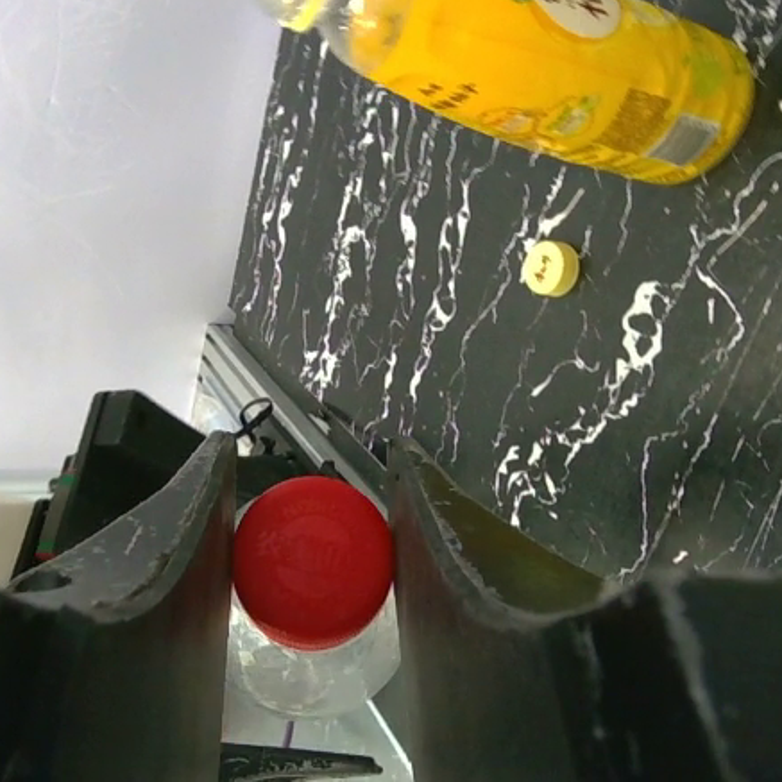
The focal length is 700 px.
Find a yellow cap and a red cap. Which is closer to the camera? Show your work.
Yellow cap: at (553, 262), depth ≈ 38.3 cm
Red cap: at (314, 541), depth ≈ 12.4 cm
Compare the depths: 12.4 < 38.3
Closer to the camera: red cap
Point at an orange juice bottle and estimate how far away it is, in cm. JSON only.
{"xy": [557, 65], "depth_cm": 25.0}
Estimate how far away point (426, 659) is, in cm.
9.2
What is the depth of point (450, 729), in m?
0.076
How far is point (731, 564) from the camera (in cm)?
30.3
